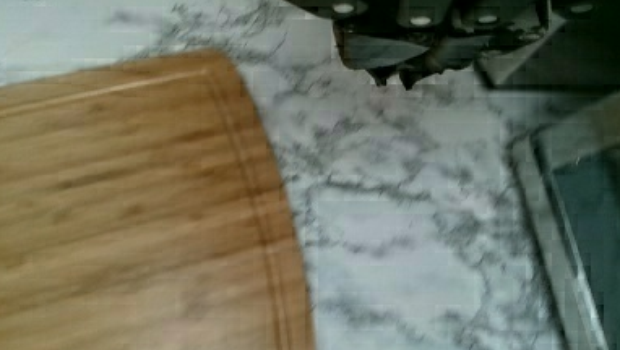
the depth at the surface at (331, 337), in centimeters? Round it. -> I'd estimate 37cm.
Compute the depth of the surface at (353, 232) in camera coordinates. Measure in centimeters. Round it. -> 39cm, roughly.
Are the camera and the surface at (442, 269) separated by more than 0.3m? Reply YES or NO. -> YES
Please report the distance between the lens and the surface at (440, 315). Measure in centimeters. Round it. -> Its depth is about 38cm.
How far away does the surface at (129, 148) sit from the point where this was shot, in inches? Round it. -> I'd estimate 14in.
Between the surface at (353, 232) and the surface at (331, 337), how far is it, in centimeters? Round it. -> approx 8cm
